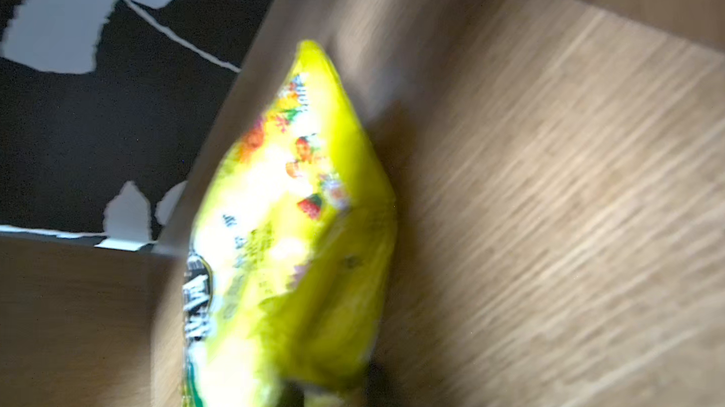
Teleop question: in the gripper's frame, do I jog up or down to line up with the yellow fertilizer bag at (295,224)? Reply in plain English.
In the gripper frame, the vertical direction toward the yellow fertilizer bag at (295,224) is up.
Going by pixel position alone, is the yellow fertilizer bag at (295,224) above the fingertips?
Yes.
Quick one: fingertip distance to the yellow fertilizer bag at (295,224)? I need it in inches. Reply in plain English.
Measured at the fingertips, my distance to the yellow fertilizer bag is 1.9 in.
